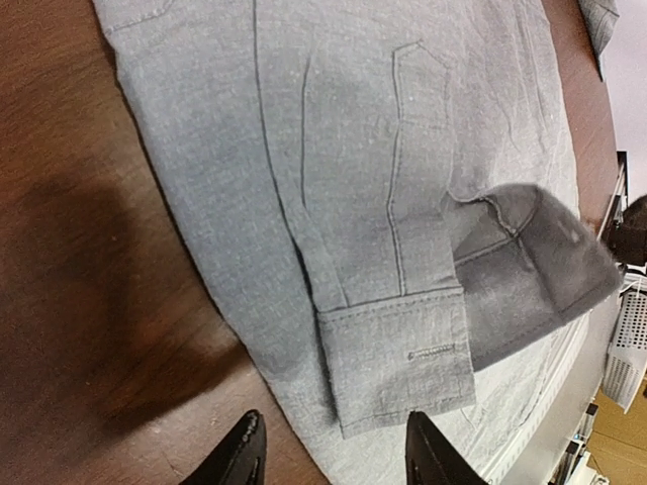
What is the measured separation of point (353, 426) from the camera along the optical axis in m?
0.124

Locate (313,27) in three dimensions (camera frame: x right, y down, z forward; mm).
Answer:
(-6, -78, 100)

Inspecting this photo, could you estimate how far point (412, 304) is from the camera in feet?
0.412

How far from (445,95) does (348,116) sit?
62 millimetres

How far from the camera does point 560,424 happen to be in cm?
42.2

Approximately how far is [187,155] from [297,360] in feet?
0.249

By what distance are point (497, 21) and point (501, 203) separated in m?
0.129

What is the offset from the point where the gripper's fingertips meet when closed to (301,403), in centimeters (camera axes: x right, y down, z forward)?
(-1.2, 0.3, 2.5)

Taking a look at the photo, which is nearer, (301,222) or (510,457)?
(301,222)

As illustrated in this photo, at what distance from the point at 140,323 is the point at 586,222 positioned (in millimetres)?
432

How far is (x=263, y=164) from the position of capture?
0.326 feet

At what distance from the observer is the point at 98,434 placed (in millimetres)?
83

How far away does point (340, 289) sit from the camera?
12.1cm

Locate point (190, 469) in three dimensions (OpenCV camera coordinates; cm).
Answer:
(-5.3, 8.0, 10.1)

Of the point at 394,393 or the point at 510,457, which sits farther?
the point at 510,457

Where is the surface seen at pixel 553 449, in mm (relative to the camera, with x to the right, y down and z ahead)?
(393, 348, 446)

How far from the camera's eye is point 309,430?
12.3 centimetres

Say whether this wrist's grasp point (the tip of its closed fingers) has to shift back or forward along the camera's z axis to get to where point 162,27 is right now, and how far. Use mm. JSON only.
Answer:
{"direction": "back", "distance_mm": 20}

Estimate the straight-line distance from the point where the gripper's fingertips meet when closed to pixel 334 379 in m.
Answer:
0.027

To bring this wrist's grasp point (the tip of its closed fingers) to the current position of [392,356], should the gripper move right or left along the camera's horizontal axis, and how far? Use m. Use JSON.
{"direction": "right", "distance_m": 0.022}

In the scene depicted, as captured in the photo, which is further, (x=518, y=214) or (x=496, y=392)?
(x=496, y=392)

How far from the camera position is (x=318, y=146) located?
109mm

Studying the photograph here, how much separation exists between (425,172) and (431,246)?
0.033 metres

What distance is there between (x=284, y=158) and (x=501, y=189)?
11.8 cm

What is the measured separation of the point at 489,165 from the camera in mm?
171

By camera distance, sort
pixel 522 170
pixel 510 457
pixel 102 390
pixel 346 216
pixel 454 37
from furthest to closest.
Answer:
pixel 510 457 > pixel 522 170 > pixel 454 37 > pixel 346 216 > pixel 102 390

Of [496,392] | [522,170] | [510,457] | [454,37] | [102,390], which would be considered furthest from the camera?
[510,457]
